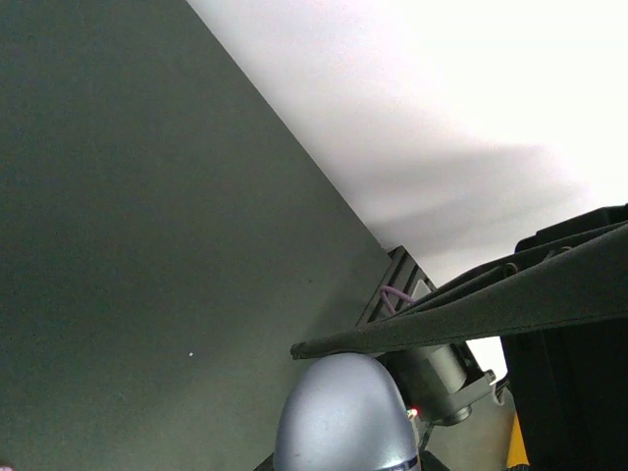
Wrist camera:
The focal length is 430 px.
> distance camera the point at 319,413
I'd estimate 8.3cm.
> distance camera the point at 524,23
I'd estimate 52.4cm.
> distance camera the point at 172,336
I'd estimate 37.3cm.
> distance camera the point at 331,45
I'd estimate 64.3cm.
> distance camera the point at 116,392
I'd estimate 32.1cm.
